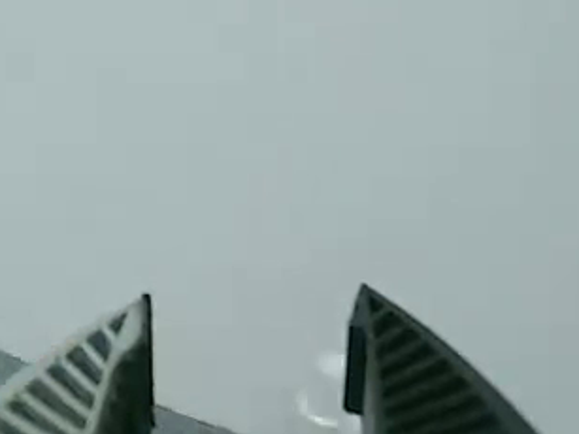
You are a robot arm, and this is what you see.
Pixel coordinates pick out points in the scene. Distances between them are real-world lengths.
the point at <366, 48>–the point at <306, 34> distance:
3.9 cm.
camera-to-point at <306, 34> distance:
53.0 cm.
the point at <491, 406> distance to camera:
10.0 cm.
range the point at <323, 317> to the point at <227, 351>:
7.3 cm.
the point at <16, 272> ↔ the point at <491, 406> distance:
53.5 cm.
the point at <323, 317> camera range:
59.7 cm.
